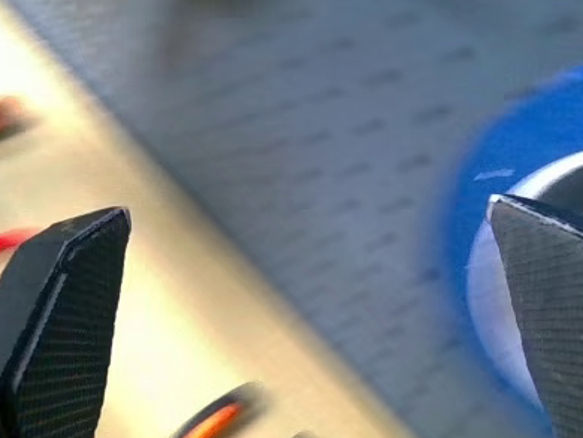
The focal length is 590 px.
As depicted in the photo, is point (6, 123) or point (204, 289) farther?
point (6, 123)

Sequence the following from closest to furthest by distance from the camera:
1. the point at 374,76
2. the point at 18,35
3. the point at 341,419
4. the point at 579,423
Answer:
1. the point at 579,423
2. the point at 374,76
3. the point at 341,419
4. the point at 18,35

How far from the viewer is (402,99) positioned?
21.7cm

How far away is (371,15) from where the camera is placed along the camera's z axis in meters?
0.209

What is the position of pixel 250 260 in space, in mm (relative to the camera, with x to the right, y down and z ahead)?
(-26, 26, 370)

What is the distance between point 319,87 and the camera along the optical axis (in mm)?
247

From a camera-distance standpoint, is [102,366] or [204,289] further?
[204,289]

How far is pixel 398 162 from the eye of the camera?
9.21 inches

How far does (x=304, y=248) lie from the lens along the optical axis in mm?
327

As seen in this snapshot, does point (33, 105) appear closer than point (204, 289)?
No

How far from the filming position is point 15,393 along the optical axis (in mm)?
60

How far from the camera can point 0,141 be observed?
0.416 meters

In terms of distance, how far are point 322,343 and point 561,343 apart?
26.6cm

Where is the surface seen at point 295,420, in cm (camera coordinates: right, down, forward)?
(0.2, 10.6, 31.6)

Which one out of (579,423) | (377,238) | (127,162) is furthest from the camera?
(127,162)

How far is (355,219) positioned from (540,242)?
186 millimetres

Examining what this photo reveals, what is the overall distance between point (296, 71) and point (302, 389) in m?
0.174

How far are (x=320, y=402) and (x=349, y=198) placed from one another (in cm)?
12.1

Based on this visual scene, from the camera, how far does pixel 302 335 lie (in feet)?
1.142

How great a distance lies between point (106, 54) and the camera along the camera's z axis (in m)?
0.418

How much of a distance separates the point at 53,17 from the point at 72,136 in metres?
0.124

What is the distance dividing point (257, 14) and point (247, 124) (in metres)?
0.068

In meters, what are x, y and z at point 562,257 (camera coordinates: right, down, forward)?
(0.038, 0.005, 0.085)
